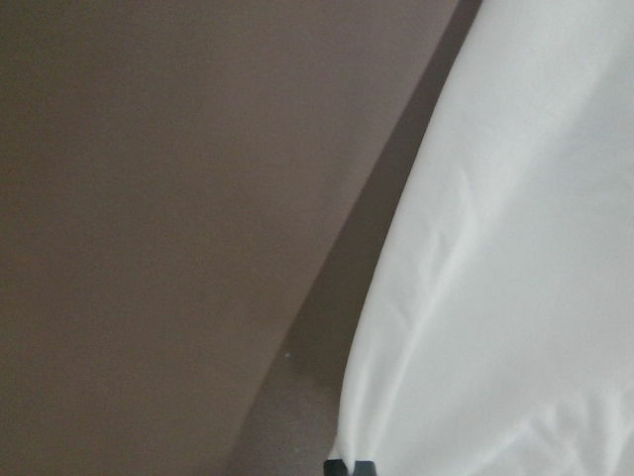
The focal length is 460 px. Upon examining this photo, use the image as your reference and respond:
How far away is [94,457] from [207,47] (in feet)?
0.56

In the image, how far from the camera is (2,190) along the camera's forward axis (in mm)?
180

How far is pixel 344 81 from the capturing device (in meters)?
0.19

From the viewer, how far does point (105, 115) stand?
0.18 meters

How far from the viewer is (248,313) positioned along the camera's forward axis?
190 millimetres

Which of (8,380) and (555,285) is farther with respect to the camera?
(555,285)

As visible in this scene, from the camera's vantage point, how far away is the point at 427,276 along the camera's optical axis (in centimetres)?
19.5

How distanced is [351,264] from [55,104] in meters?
0.13

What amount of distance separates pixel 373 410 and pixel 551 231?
110mm

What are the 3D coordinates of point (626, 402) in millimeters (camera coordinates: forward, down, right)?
(214, 75, 144)

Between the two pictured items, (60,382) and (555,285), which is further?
(555,285)

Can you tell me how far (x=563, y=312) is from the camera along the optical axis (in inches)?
8.19

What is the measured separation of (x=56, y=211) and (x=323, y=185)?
107 millimetres

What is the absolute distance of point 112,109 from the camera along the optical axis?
18.4 cm

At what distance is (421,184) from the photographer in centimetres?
19.6

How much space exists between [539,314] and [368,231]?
8.8 centimetres

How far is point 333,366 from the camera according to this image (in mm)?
194

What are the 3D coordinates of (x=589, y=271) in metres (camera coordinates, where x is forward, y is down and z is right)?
(0.204, 0.014, 0.121)

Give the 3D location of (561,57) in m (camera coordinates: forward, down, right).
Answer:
(0.201, -0.081, 0.107)

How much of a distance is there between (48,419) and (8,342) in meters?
0.04
